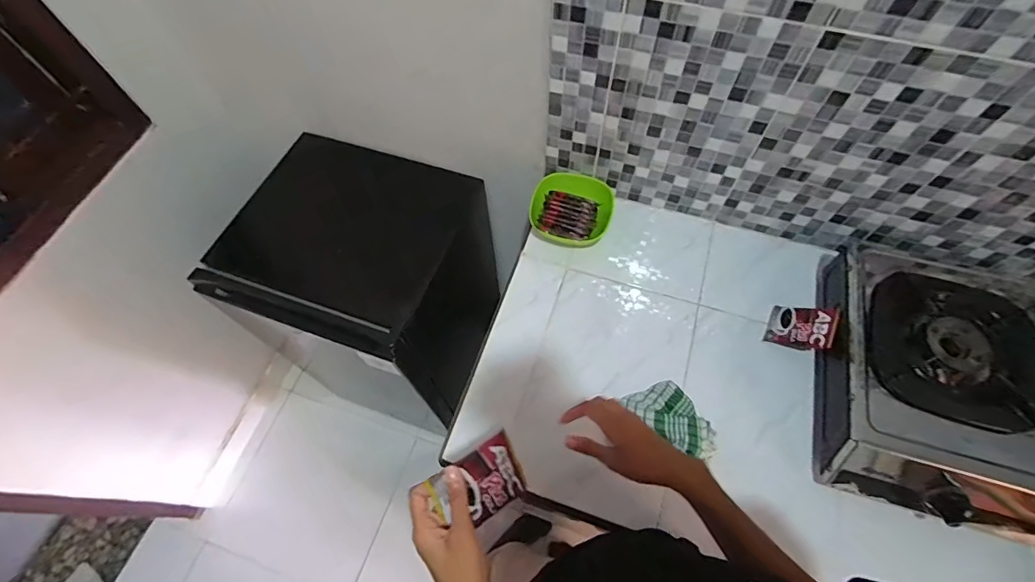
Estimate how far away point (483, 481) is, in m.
0.483
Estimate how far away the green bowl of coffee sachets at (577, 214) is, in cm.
88.6
